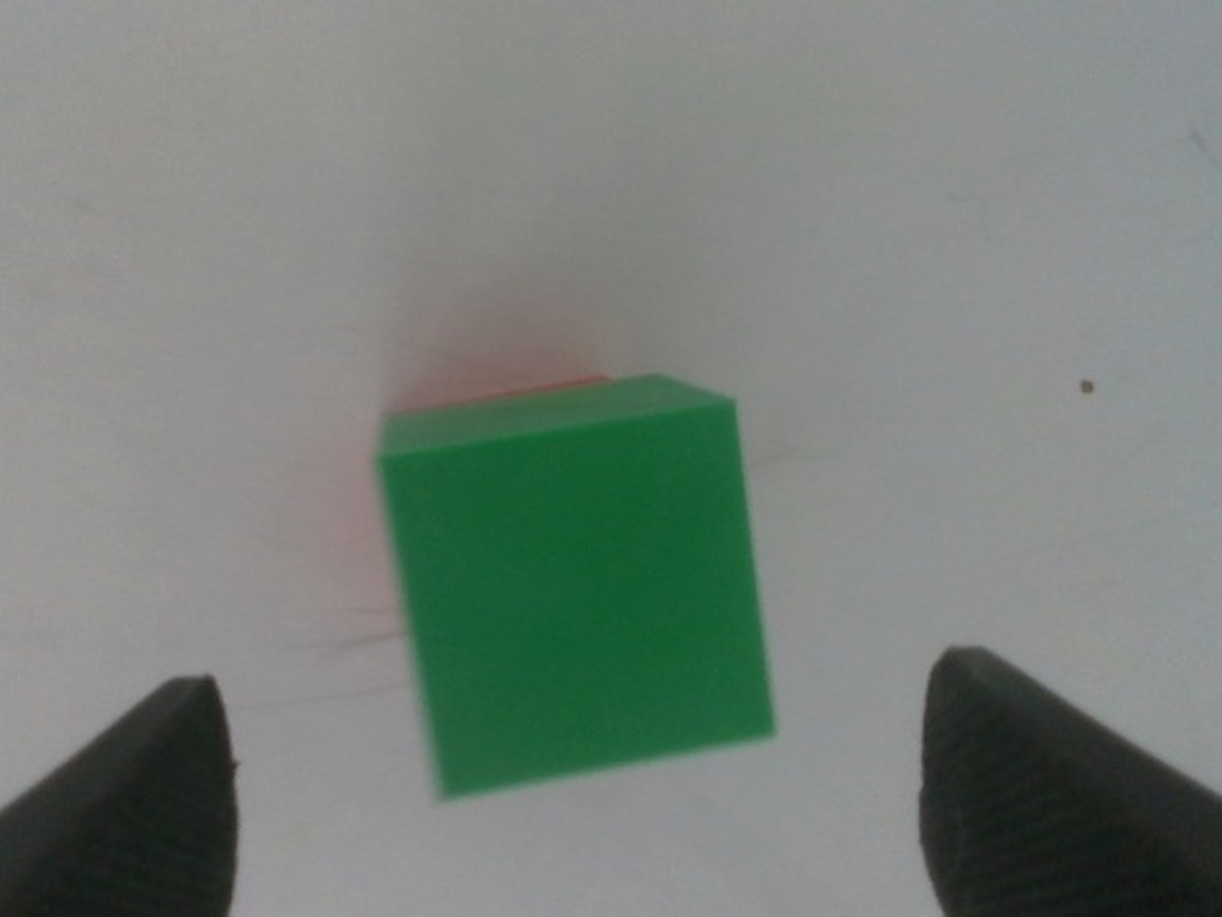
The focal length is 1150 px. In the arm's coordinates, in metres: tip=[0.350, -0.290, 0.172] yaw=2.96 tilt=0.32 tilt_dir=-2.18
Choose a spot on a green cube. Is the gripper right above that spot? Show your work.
Green cube: pixel (579, 587)
Going straight down, the gripper lands at: (558, 652)
Gap right in the image ≈ 0.003 m
Gap up in the image ≈ 0.009 m
Image right, in the arm's axes = (cos(yaw), sin(yaw)) = (cos(2.96), sin(2.96)) = (-0.984, 0.181)
Image up, in the arm's axes = (-sin(yaw), cos(yaw)) = (-0.181, -0.984)
Move = gap right × image right + gap up × image up = 0.003 × (-0.984, 0.181) + 0.009 × (-0.181, -0.984) = (-0.005, -0.008) m
Goal = tip + move = (0.350, -0.290) + (-0.005, -0.008) = (0.345, -0.298) m
Length of the move = √((-0.005)² + (-0.008)²) = 0.009 m
Lined up (within 0.02 m)? 0.009 < 0.02, so yes
